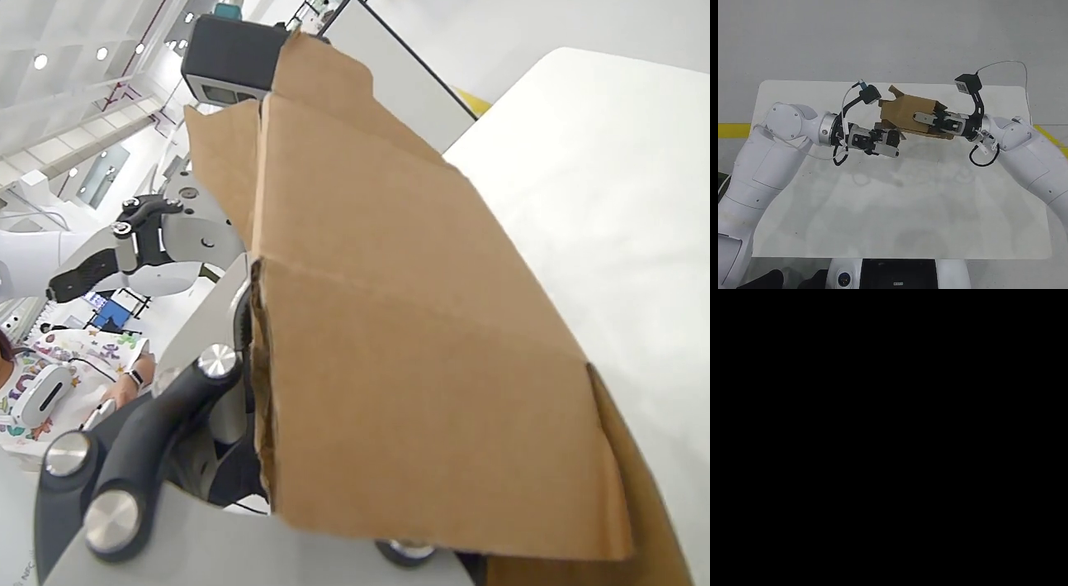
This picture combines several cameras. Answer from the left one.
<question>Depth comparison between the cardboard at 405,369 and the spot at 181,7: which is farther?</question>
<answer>the spot at 181,7</answer>
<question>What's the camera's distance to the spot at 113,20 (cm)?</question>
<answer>482.9 centimetres</answer>
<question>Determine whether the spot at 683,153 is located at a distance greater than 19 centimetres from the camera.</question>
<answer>yes</answer>
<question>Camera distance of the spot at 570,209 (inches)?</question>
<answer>15.0 inches</answer>
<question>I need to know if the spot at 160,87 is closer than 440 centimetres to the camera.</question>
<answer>no</answer>
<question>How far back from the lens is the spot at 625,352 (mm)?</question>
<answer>286 millimetres</answer>
